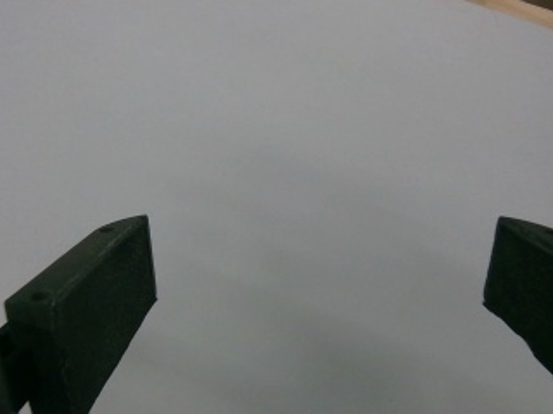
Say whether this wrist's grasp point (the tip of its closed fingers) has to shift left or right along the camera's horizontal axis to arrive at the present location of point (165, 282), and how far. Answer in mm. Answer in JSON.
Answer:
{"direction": "left", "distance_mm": 54}

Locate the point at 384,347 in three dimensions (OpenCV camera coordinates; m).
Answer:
(0.041, 0.054, 0.141)

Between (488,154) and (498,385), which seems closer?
(498,385)

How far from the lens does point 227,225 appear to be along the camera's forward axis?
0.16 meters

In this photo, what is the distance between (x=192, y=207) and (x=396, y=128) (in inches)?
4.87

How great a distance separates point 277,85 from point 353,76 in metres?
0.05

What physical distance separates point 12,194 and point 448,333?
18.4 cm

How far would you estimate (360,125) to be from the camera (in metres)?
0.21

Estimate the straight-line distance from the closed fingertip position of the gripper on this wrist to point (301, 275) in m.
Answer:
0.05

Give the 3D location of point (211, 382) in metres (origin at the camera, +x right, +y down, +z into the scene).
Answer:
(-0.022, 0.059, 0.126)

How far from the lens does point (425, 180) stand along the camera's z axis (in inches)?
7.61

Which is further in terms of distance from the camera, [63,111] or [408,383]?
[63,111]

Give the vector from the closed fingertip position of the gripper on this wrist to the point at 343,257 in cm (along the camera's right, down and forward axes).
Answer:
(1.7, 1.5, 4.8)

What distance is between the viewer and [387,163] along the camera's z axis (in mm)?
196

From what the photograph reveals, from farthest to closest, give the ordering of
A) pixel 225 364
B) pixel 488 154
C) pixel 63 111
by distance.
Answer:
1. pixel 488 154
2. pixel 63 111
3. pixel 225 364

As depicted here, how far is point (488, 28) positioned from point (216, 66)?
0.23 meters

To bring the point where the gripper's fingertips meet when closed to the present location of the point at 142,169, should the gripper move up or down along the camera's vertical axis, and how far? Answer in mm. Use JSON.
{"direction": "up", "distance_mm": 23}

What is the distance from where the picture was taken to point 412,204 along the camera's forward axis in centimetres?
18.2

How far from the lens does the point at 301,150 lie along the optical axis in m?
0.19

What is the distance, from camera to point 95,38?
0.706ft

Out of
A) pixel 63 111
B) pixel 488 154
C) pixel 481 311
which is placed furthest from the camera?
pixel 488 154

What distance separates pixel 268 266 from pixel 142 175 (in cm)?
7.0

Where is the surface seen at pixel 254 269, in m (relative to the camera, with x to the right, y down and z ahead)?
(-0.009, 0.025, 0.151)

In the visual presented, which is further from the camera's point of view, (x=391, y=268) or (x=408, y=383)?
(x=391, y=268)

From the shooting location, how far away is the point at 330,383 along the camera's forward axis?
0.431ft

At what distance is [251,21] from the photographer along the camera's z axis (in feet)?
0.82

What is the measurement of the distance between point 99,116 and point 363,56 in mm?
167
